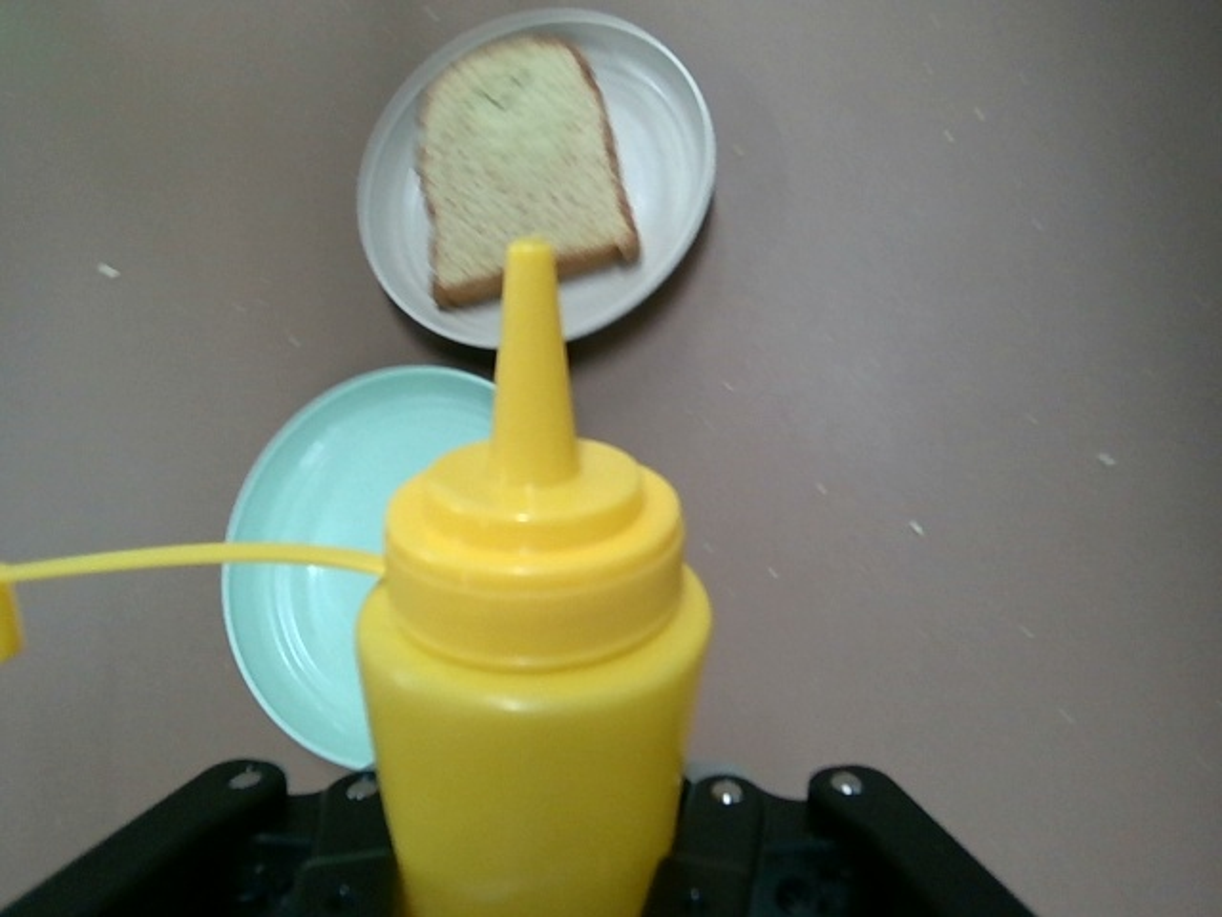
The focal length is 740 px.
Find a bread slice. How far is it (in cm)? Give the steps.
Location: (516, 161)
Edges: (424, 187), (612, 139)
Size in pixels = sqrt((612 - 424)**2 + (187 - 139)**2) = 194 px
True size ~ 10.8 cm
Distance = focal length * true size / size in pixels = 740 * 10.8 / 194 = 41.2 cm
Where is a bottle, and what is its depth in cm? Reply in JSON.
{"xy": [531, 629], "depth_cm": 8.1}
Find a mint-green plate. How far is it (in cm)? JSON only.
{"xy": [319, 486], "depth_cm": 40.1}
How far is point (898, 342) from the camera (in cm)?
36.1
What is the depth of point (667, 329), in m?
0.388
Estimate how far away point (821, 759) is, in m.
0.327
